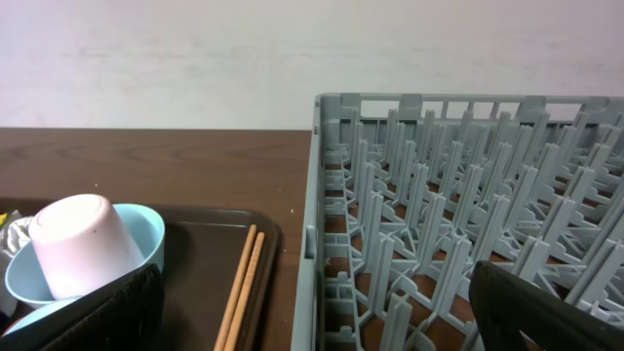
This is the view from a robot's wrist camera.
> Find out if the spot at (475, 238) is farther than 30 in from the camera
no
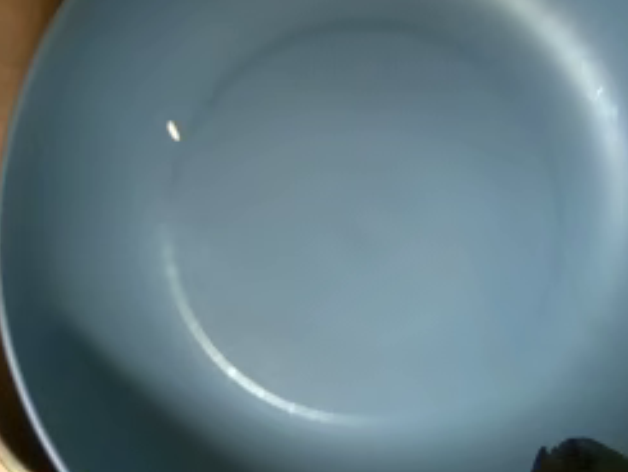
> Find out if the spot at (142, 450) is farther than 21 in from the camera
no
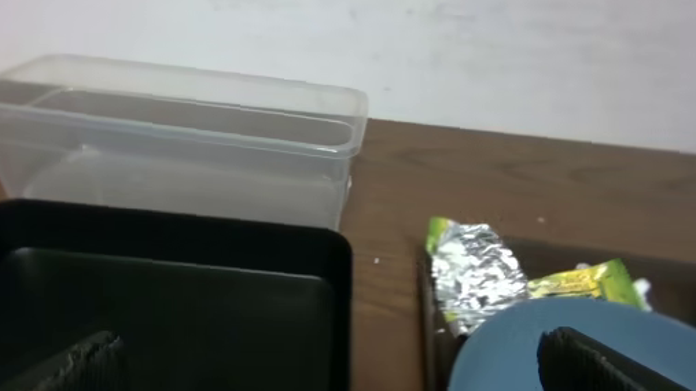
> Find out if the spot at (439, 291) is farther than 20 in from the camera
no
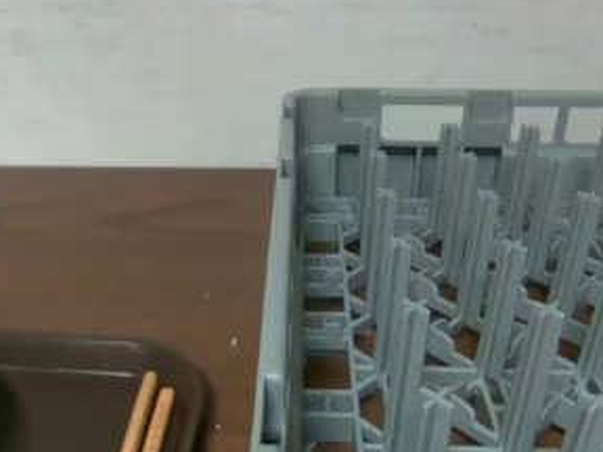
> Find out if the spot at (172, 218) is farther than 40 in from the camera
no
